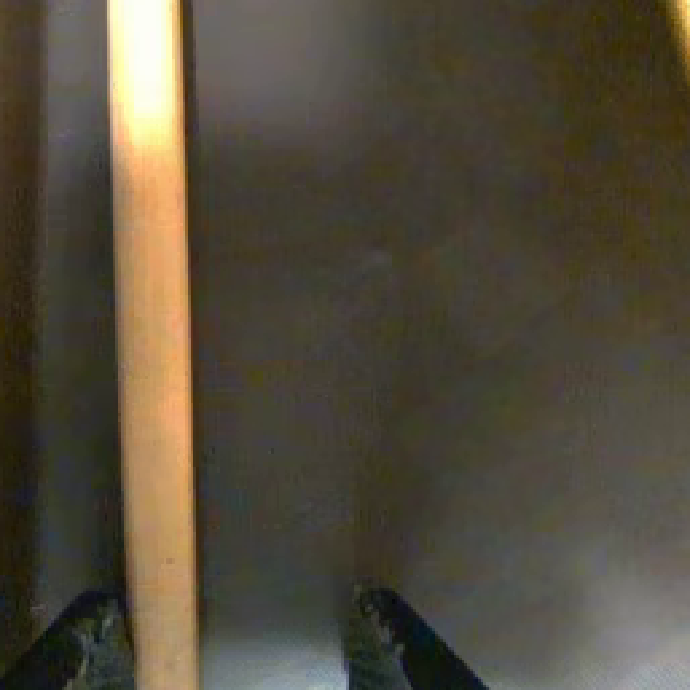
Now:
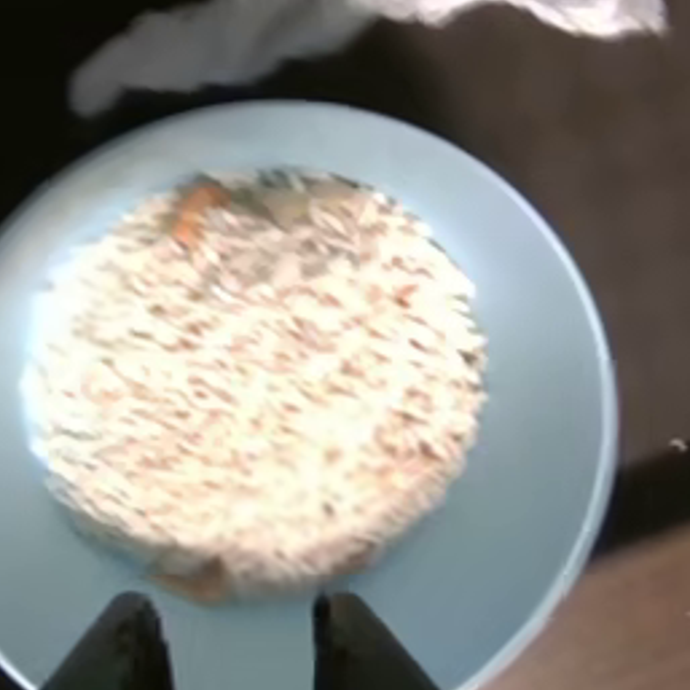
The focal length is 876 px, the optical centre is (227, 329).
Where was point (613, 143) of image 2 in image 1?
out of view
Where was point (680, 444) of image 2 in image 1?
out of view
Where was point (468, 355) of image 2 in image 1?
out of view
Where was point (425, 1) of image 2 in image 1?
out of view
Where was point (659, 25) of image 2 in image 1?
out of view
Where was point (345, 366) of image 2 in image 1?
out of view
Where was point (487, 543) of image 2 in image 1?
out of view
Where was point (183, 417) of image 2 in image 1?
out of view
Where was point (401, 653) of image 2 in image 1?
on the gripper
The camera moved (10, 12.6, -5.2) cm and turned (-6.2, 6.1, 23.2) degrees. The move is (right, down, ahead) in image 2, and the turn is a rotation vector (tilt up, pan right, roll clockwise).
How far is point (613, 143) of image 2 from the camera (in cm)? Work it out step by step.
In image 1: out of view, so can't triangulate
Depth by eye ≈ 18.9 cm
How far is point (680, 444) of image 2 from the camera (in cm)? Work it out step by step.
In image 1: out of view, so can't triangulate
Depth by eye ≈ 20.8 cm
